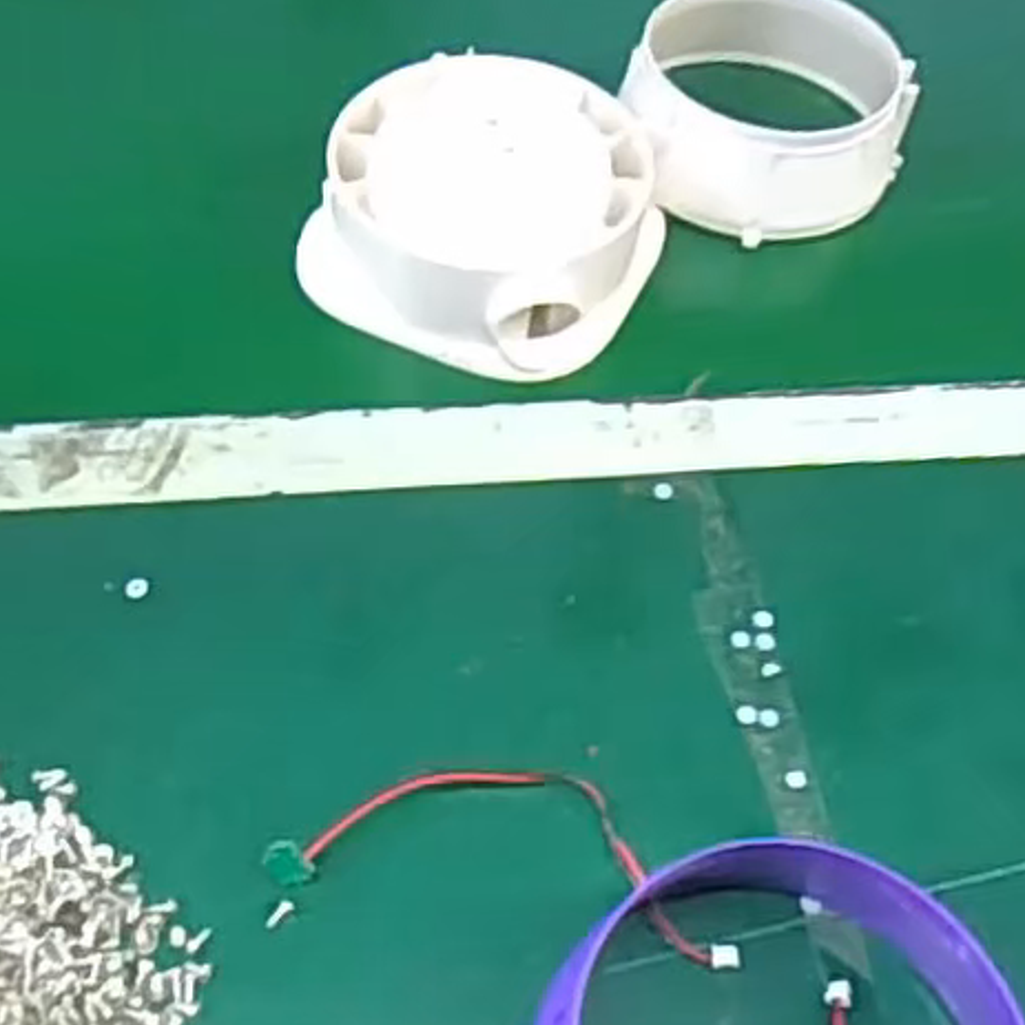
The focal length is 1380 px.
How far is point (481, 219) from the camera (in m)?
0.546
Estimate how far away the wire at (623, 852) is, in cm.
41.5
